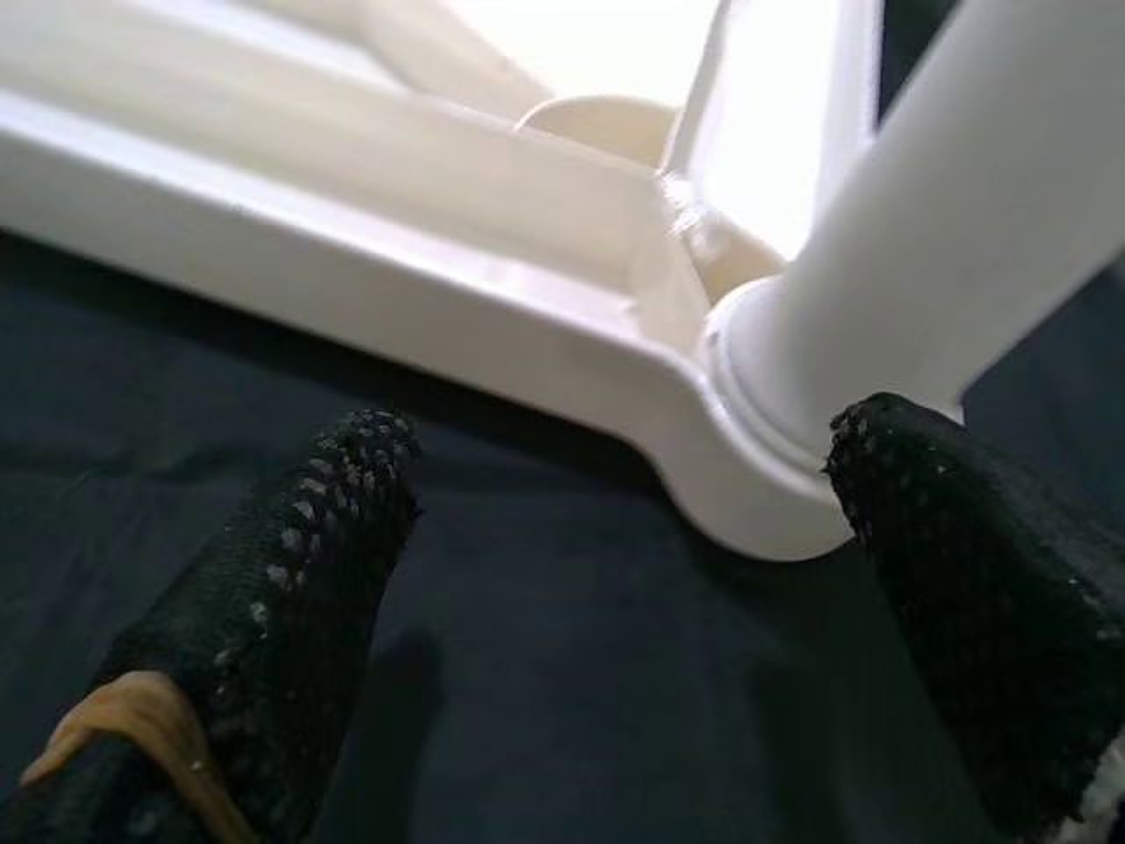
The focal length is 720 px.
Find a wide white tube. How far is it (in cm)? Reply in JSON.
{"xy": [981, 206], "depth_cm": 10.1}
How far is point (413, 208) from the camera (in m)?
0.19
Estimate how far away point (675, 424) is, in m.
0.15
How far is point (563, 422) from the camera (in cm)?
16.9
